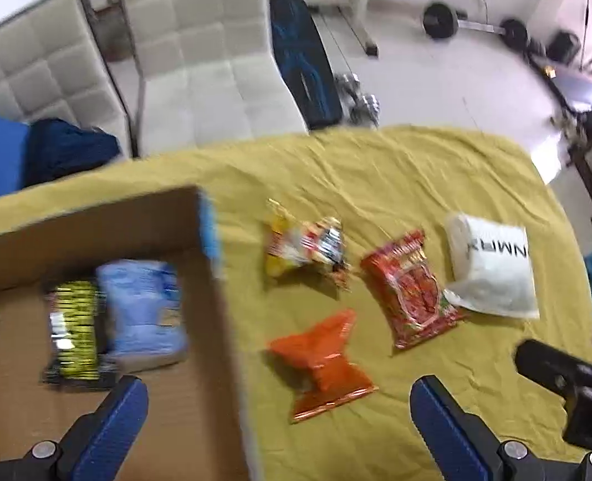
[INFO] lens-to-white pouch distance: 33.1 centimeters
[INFO] the orange packet at (322, 367) range from camera: 29.0 centimeters
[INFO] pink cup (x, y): Pink cup not visible
[INFO] pale blue pouch pixel: (145, 315)
[INFO] black-and-yellow packet pixel: (73, 331)
